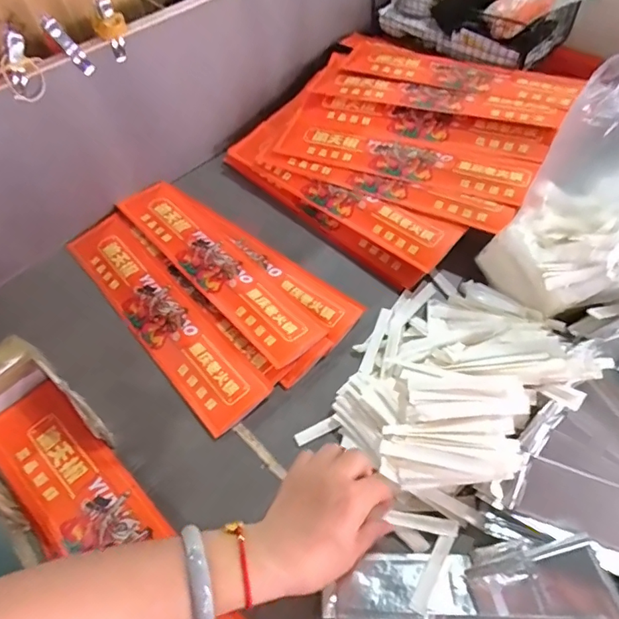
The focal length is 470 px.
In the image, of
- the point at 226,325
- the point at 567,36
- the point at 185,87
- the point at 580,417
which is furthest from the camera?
the point at 567,36

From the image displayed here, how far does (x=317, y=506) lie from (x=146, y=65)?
0.520 m

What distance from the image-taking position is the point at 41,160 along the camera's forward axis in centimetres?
54.9

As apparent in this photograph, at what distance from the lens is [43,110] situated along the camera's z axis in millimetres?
507

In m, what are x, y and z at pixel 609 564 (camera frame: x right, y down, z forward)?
(0.234, 0.199, 0.370)

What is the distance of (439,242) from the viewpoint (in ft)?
1.783

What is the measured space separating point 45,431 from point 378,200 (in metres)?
0.443

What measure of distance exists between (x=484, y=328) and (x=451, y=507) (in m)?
0.168

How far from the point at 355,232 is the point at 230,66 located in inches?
11.71

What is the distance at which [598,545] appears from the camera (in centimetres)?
38.3

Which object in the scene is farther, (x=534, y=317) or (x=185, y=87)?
(x=185, y=87)

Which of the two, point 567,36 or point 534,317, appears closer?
point 534,317

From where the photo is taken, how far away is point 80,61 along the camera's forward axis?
1.625 feet

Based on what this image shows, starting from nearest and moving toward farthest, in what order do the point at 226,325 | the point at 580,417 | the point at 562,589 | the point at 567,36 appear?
the point at 562,589 → the point at 580,417 → the point at 226,325 → the point at 567,36

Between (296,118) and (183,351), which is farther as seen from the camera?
(296,118)

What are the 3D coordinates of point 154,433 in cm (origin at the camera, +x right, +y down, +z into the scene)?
(-15.4, 12.2, 46.9)

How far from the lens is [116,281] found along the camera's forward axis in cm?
57.2

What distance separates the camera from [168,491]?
44.3 cm

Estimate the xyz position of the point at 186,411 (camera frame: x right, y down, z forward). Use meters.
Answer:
(-0.122, 0.102, 0.471)

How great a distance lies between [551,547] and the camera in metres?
0.366

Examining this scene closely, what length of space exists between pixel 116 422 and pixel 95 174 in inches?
13.09

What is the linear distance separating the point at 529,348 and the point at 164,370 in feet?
1.183

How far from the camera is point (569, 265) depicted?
0.438 meters
